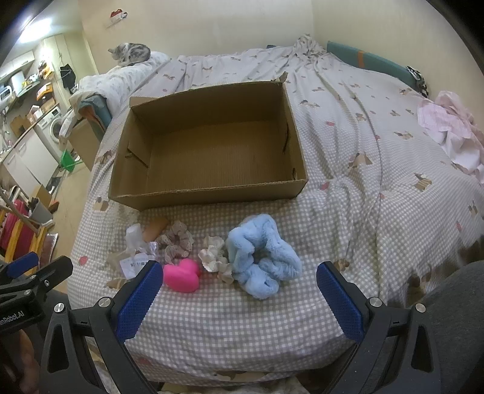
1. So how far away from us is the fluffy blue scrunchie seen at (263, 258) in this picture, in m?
Maybe 0.208 meters.
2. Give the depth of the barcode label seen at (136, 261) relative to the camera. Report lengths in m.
The barcode label seen at (136, 261) sits about 0.226 meters away.
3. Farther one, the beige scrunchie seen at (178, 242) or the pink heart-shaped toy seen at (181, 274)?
the beige scrunchie
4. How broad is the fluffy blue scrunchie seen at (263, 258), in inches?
About 2.7 inches across.
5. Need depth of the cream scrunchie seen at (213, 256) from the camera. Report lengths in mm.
Approximately 217 millimeters.
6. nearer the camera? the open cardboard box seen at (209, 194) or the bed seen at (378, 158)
The open cardboard box is closer.
